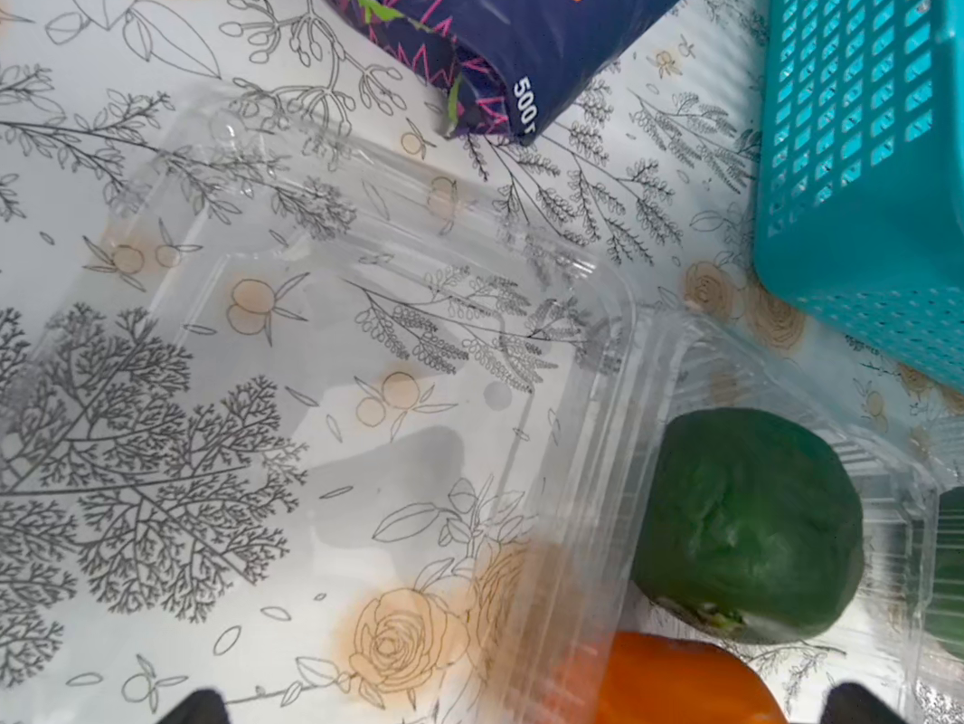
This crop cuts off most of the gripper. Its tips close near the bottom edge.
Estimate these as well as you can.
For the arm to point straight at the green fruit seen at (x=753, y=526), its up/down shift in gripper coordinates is 0.023 meters down.
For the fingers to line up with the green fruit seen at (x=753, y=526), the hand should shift 0.064 meters right.
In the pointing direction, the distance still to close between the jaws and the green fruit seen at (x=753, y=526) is 0.068 meters.
